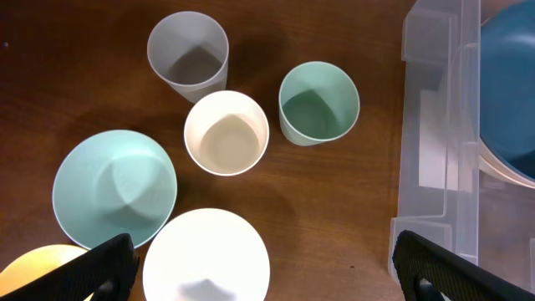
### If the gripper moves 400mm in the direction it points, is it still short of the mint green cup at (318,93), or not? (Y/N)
N

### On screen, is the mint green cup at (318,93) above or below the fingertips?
above

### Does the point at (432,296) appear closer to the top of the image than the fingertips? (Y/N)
N

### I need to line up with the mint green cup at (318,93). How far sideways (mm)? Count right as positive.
58

